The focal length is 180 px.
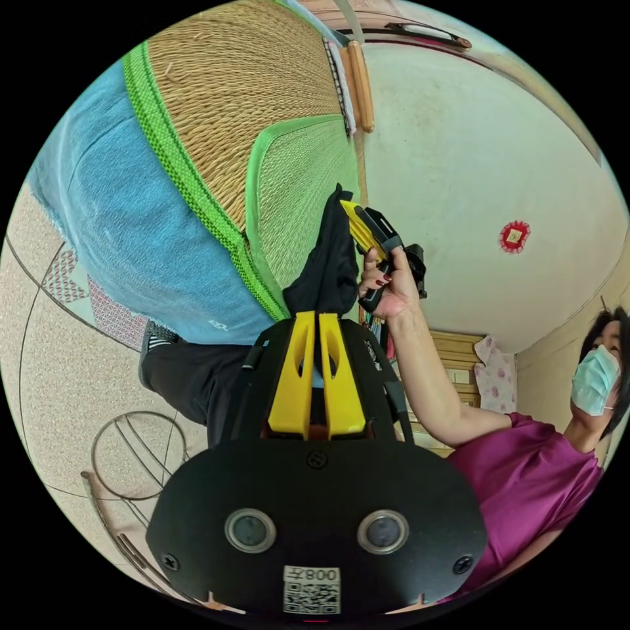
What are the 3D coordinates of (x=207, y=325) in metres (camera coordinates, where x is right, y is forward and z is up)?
(-0.134, 0.200, -0.006)

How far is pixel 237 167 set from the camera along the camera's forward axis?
0.332 feet

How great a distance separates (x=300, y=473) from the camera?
1.70 inches

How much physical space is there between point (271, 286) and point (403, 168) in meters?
1.178

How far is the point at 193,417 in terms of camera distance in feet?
0.840

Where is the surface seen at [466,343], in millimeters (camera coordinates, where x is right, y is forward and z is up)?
(2013, 2010, -306)

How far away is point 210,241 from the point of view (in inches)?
4.26

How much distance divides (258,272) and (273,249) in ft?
0.113

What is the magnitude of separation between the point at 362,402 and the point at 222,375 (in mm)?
237

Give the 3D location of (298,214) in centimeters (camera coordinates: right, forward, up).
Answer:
(-2.4, 21.2, 13.4)

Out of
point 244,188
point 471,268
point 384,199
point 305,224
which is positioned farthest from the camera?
point 471,268

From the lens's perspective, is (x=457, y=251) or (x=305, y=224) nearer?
(x=305, y=224)

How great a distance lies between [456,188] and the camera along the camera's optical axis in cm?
75.4

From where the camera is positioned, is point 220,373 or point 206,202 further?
point 220,373

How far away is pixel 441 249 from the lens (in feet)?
3.914

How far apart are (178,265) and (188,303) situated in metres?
0.049

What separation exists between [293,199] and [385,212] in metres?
1.191

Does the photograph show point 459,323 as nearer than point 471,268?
No

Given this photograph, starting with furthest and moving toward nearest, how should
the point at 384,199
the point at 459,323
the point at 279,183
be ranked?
the point at 459,323 → the point at 384,199 → the point at 279,183

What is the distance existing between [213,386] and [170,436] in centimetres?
74.0

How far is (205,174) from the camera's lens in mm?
78

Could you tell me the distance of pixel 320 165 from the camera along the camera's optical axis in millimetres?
263

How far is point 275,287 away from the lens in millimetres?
181
